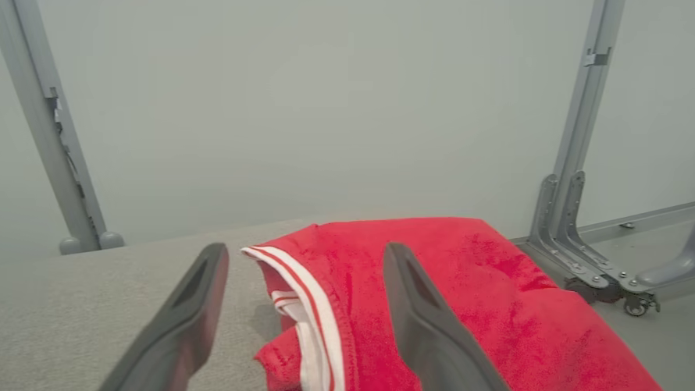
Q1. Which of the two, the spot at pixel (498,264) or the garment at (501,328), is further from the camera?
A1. the spot at pixel (498,264)

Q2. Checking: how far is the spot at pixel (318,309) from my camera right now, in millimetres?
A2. roughly 198 mm

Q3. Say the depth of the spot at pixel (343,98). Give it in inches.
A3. roughly 28.9 in

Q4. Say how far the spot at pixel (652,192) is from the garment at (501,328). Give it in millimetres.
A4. roughly 1138 mm

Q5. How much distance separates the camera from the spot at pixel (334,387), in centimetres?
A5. roughly 16.9 cm

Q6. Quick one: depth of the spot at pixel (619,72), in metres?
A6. roughly 0.905 m

